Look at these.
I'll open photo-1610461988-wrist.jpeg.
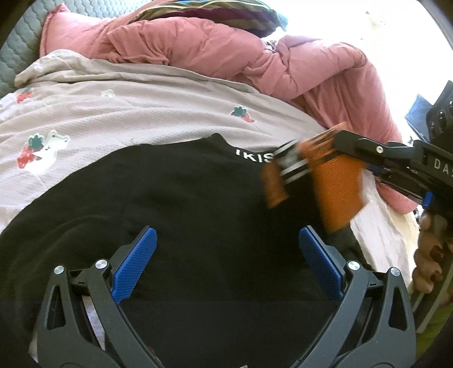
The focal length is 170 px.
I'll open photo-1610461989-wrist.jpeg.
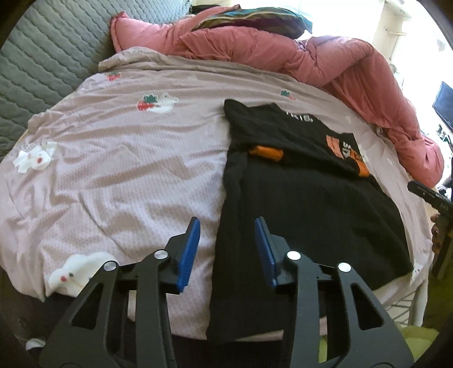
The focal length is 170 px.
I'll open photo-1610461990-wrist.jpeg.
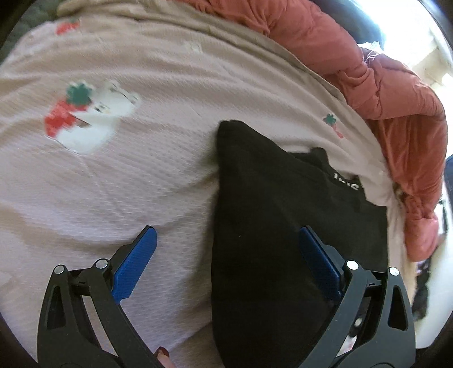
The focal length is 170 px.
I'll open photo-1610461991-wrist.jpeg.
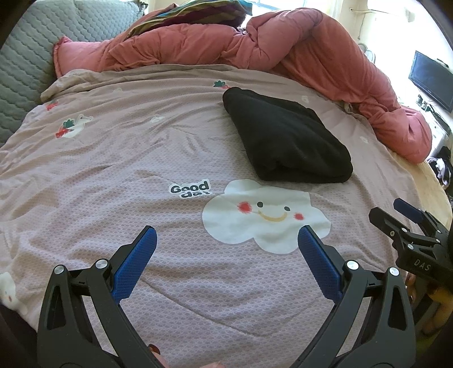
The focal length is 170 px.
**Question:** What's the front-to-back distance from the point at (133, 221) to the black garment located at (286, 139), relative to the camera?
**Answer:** 50 millimeters

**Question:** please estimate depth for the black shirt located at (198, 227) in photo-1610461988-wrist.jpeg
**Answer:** 173 millimeters

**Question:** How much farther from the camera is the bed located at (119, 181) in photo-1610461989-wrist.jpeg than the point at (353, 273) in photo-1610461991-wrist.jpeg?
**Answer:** 140 millimeters

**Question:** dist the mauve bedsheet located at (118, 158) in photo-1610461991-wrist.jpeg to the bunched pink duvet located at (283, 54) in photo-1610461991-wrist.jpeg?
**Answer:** 620 millimeters

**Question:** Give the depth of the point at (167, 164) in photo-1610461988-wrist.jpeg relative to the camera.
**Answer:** 206 millimeters

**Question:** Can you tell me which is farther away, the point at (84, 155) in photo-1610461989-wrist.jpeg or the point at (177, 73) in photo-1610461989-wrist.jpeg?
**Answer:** the point at (177, 73) in photo-1610461989-wrist.jpeg

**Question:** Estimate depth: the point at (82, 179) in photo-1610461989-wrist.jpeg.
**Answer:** 182 millimeters

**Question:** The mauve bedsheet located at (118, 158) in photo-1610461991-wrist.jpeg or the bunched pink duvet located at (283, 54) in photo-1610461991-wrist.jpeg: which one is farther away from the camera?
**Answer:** the bunched pink duvet

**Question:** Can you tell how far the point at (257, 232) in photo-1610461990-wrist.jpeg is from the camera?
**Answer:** 116 millimeters

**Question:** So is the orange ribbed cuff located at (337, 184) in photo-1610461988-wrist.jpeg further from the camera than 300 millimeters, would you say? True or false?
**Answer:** false

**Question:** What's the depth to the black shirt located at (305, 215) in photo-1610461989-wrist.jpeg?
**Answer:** 208 millimeters

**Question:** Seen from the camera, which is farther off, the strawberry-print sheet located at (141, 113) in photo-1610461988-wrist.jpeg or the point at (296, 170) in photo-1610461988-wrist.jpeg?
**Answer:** the strawberry-print sheet located at (141, 113) in photo-1610461988-wrist.jpeg

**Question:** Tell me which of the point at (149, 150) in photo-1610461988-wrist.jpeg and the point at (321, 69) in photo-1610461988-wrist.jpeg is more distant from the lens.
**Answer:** the point at (321, 69) in photo-1610461988-wrist.jpeg

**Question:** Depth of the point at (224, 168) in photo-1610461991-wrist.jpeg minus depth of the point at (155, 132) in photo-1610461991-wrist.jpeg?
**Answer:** -48 millimeters

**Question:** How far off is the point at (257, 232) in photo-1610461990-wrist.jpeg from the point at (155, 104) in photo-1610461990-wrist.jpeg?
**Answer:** 143 millimeters

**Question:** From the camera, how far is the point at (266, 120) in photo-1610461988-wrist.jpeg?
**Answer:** 424 millimeters

